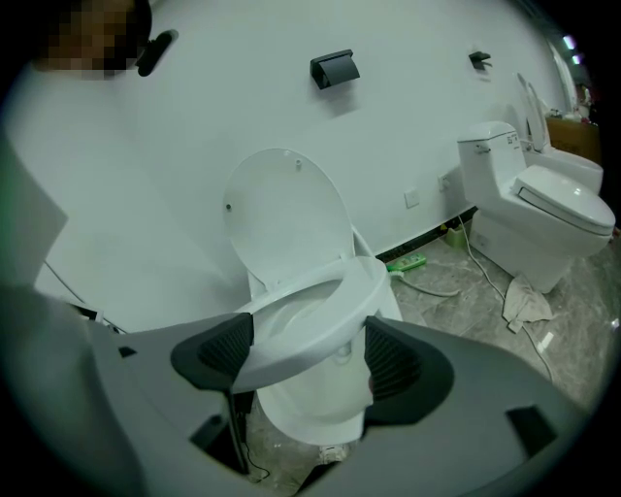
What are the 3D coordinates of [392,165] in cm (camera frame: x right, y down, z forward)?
(40.9, -39.4, 61.1)

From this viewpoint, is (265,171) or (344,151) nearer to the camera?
(265,171)

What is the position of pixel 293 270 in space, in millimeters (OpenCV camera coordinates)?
(-52, 81, 466)

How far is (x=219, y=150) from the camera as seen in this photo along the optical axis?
56.0 cm

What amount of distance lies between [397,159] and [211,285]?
1.28m

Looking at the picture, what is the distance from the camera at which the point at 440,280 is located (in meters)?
0.61

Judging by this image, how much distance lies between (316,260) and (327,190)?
0.21 metres

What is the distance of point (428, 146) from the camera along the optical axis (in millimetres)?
545

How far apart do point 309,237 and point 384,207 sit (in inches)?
20.82

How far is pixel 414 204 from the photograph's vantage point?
2.315 ft

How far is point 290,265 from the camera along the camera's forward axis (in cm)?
46.2

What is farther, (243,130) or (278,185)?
(243,130)

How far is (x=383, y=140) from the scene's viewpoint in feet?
1.81

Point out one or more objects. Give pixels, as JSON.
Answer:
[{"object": "seat", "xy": [310, 325]}]

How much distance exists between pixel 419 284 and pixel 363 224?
44.9 cm

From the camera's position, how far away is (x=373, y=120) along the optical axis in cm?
51.1

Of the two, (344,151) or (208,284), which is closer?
(344,151)

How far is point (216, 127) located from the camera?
50.2 centimetres
